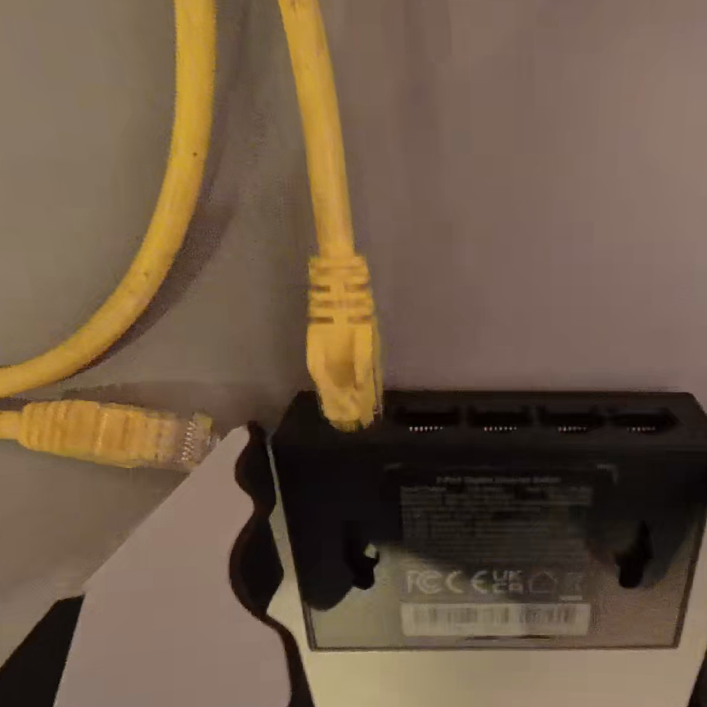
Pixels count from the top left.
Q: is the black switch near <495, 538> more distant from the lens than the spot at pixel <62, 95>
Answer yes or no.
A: no
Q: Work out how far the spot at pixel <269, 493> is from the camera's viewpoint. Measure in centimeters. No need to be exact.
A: about 12 centimeters
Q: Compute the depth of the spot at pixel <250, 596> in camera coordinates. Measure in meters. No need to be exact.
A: about 0.09 meters
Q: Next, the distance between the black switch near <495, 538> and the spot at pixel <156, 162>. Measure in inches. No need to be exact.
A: about 4 inches
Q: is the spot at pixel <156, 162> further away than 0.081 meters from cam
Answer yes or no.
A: yes
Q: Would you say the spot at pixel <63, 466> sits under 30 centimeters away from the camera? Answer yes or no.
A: yes
